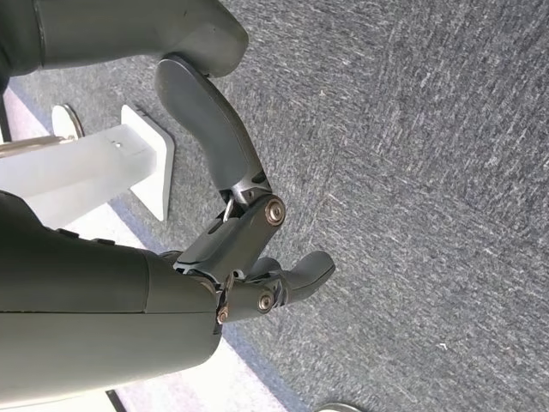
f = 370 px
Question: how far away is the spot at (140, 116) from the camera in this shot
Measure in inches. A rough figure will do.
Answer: 52 inches from the camera.

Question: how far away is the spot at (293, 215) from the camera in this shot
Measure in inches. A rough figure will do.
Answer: 38 inches from the camera.

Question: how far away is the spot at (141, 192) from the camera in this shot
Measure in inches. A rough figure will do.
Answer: 57 inches from the camera.

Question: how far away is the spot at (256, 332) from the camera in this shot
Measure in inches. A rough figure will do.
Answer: 49 inches from the camera.

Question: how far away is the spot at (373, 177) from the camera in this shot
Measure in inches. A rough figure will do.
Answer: 30 inches from the camera.

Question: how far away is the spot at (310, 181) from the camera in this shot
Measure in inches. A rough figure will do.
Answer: 35 inches from the camera.

